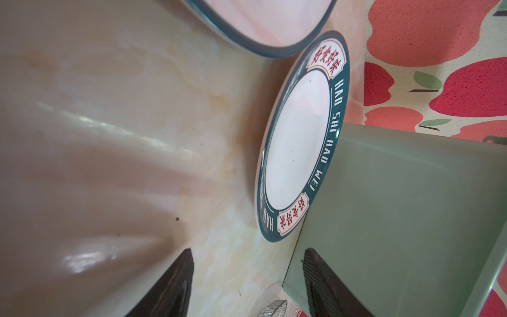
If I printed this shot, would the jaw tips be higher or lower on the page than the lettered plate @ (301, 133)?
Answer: The jaw tips are lower in the shot.
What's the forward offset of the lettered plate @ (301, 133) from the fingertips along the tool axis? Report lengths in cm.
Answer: About 11.0cm, forward only.
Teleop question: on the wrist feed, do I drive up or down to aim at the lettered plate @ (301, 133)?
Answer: Camera frame says up.
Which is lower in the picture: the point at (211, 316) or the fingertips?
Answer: In the picture, the point at (211, 316) appears lower than the fingertips.
